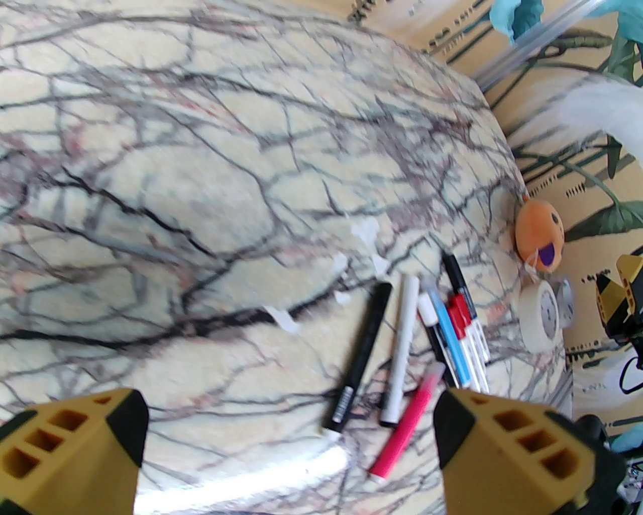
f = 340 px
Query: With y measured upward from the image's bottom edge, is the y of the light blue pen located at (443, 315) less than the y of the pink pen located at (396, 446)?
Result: no
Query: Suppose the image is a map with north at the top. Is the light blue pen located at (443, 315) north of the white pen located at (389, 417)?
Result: yes
